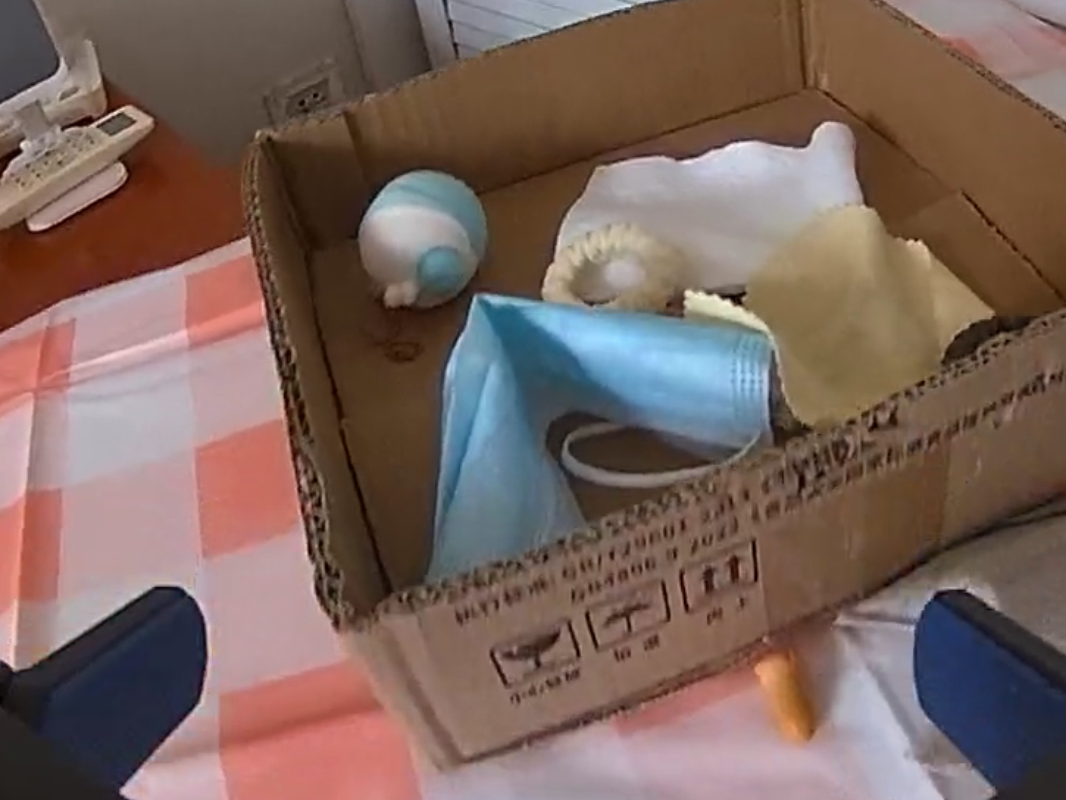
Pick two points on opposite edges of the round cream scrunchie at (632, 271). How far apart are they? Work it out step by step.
Real size ≈ 4.5 cm
Edge pixels: (554, 260), (689, 274)
Size in the image = √((689 − 554)² + (274 − 260)²) = 136 px
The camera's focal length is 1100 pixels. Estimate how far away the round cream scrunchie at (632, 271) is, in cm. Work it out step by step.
Distance from the camera = focal length × real size ÷ size in the image = 1100 × 4.5 ÷ 136 = 36.4 cm
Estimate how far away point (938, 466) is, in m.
0.262
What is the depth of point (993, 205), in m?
0.368
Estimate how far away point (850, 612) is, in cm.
28.3
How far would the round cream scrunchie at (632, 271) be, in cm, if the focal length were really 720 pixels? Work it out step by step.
Distance from the camera = focal length × real size ÷ size in the image = 720 × 4.5 ÷ 136 = 23.8 cm
